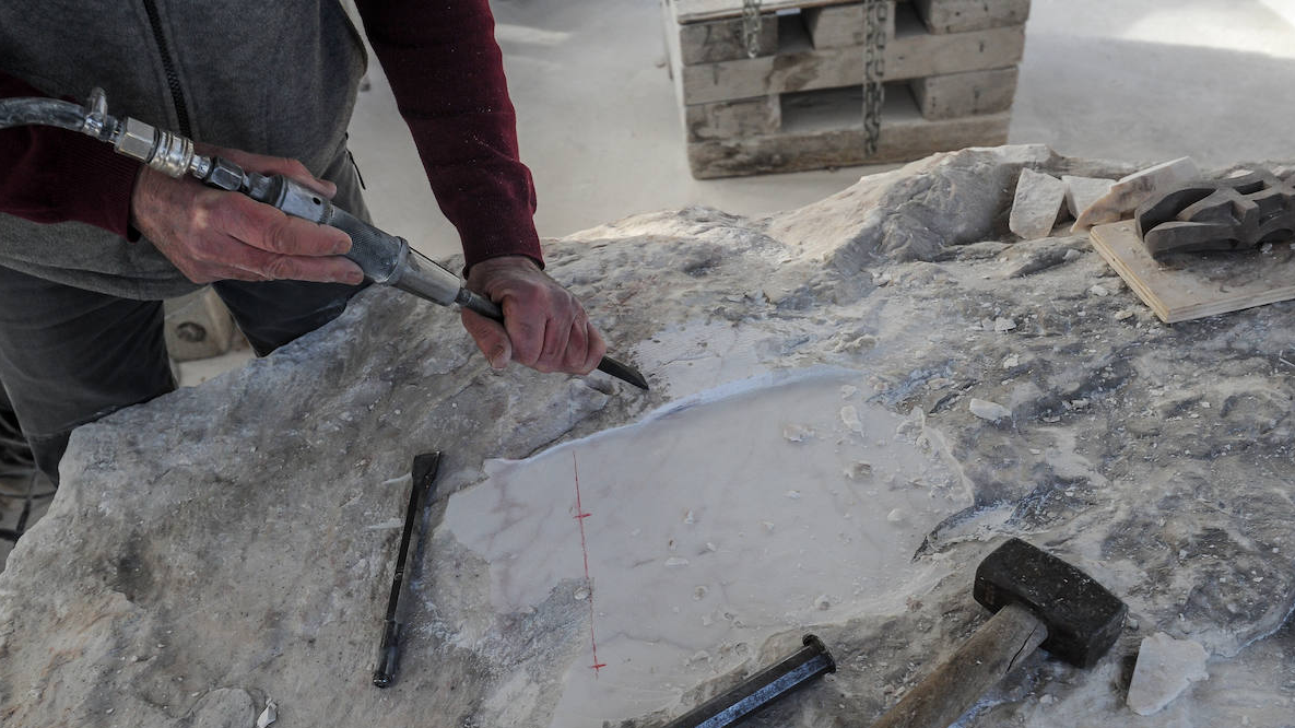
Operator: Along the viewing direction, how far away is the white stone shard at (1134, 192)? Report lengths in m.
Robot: 1.52 meters
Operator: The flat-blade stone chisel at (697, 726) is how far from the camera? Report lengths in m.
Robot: 1.06 meters
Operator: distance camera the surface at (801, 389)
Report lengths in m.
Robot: 1.36 meters
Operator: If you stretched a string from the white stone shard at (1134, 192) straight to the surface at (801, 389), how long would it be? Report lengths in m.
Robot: 0.49 meters
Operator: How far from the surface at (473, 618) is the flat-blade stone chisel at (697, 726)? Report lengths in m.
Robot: 0.28 meters
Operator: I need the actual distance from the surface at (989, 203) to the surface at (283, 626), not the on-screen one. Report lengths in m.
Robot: 0.97 meters
